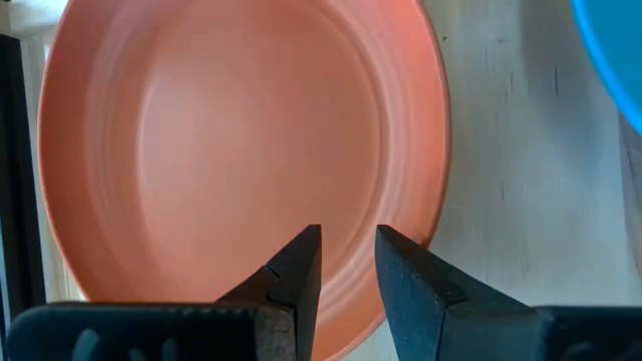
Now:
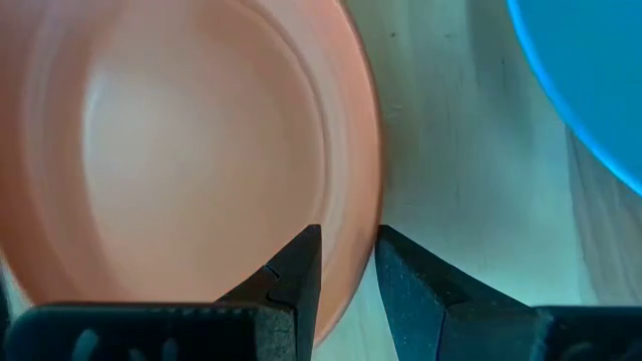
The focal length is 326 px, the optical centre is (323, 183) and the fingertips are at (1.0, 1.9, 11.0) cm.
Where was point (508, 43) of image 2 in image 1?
[561, 48]
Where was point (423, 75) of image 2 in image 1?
[474, 77]
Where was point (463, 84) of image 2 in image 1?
[513, 88]
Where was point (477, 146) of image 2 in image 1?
[528, 149]
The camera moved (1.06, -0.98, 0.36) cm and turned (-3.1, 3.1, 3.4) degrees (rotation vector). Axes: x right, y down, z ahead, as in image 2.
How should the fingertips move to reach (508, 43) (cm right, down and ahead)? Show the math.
In image 1: (561, 48)
Lens distortion: small
With the camera's turn undone = (561, 48) rotated by (3.1, -3.1, -3.4) degrees = (532, 19)
Parallax in x = 532 - 508 = 24 px
Pixels from centre = 532 - 323 = 209 px
Depth = (focal length * move right - pixels from centre * move ahead) / parallax = (326 * 1.06 - 209 * 0.36) / 24 = (345.56 - 75.24) / 24 = 270.32 / 24 = 11.3 cm
Right of the camera = (x - centre x) * depth / focal length = (508 - 323) * 11.3 / 326 = 6.4 cm
Down from the camera = (y - centre y) * depth / focal length = (43 - 183) * 11.3 / 326 = -4.9 cm
Offset = (right, down, depth) - fingertips = (6.4, -4.9, 11.3) - (1.0, 1.9, 11.0) = (5.4, -6.8, 0.3) cm
If I closed now, would that point be between the fingertips? no
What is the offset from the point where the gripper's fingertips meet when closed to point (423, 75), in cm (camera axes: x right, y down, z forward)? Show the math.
In image 1: (474, 77)
Lens distortion: small
With the camera's turn undone = (474, 77) rotated by (3.1, -3.1, -3.4) degrees = (449, 52)
Parallax in x = 449 - 423 = 26 px
Pixels from centre = 449 - 323 = 126 px
Depth = (focal length * move right - pixels from centre * move ahead) / parallax = (326 * 1.06 - 126 * 0.36) / 26 = (345.56 - 45.36) / 26 = 300.2 / 26 = 11.5 cm
Right of the camera = (x - centre x) * depth / focal length = (423 - 323) * 11.5 / 326 = 3.5 cm
Down from the camera = (y - centre y) * depth / focal length = (75 - 183) * 11.5 / 326 = -3.8 cm
Offset = (right, down, depth) - fingertips = (3.5, -3.8, 11.5) - (1.0, 1.9, 11.0) = (2.5, -5.7, 0.5) cm
If I closed now, would that point be between the fingertips? no
